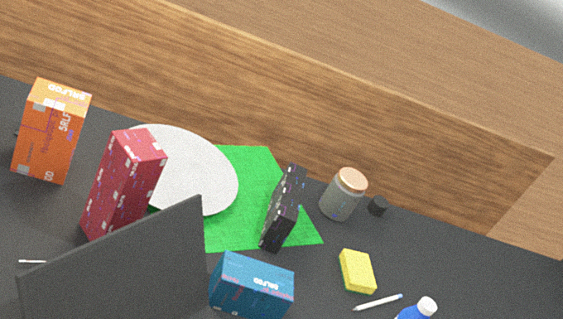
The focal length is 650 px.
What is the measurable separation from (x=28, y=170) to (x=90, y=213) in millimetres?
156

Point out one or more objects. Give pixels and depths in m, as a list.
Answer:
- jar [343, 194]: 1.386 m
- sponge [357, 273]: 1.292 m
- box [283, 208]: 1.232 m

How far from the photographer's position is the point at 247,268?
1109 mm

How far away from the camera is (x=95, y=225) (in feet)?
3.558

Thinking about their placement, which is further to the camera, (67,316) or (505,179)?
(505,179)

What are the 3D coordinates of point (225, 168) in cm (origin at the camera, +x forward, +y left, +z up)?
(137.8, 11.8, -1.9)

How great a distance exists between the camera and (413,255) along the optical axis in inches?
57.63

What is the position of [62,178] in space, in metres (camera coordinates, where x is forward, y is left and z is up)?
(1.166, 0.389, -0.034)

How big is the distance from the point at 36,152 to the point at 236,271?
399 mm

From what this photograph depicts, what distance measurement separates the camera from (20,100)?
129.6 cm

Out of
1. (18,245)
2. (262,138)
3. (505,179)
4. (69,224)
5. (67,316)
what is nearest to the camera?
(67,316)

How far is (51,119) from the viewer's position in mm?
1087

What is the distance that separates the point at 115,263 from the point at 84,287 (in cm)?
5.5

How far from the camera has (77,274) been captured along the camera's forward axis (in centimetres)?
85.8

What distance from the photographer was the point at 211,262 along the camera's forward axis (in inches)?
46.80

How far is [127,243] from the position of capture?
0.921 meters

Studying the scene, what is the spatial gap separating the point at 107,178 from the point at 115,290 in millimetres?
199

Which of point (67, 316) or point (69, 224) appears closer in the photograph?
point (67, 316)
